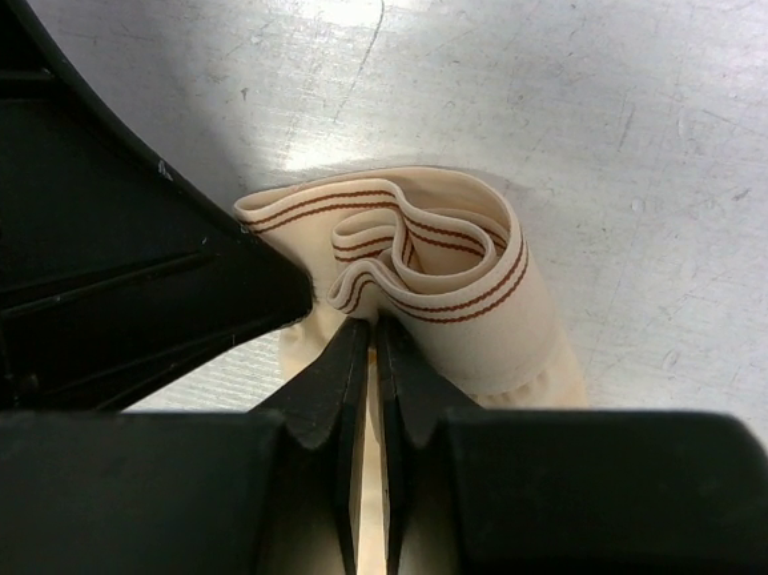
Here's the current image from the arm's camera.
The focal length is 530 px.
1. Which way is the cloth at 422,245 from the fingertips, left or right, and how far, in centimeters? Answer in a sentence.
Lining my fingers up with the cloth at 422,245 takes a sideways move of 1.6 cm to the right.
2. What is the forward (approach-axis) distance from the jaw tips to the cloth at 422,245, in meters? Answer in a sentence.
Depth-wise, along the approach, the cloth at 422,245 lies in front of the fingers by 0.009 m.
